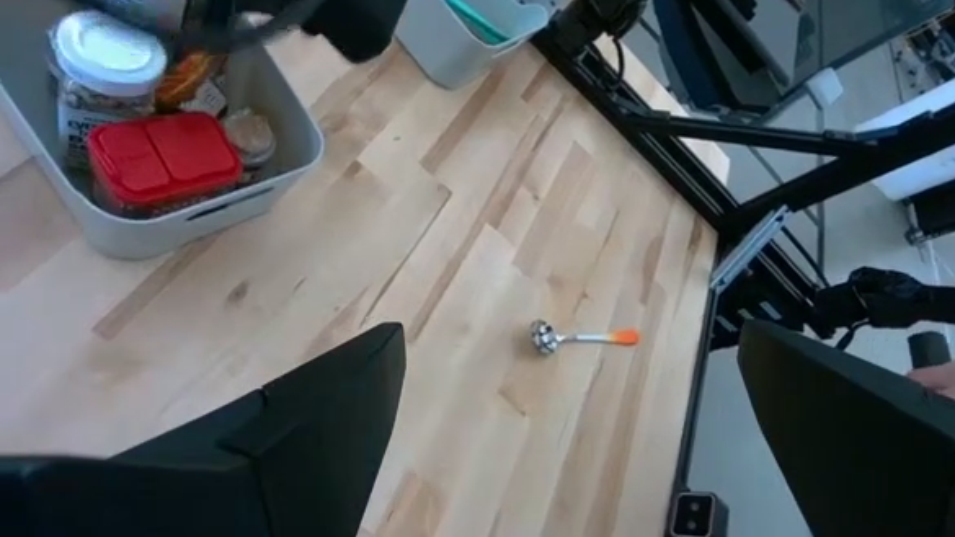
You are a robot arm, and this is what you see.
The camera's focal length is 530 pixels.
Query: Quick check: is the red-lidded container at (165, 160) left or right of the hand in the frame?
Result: Left.
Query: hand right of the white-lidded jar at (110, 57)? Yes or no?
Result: Yes.
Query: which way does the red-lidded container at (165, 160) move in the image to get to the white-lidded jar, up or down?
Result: Up.
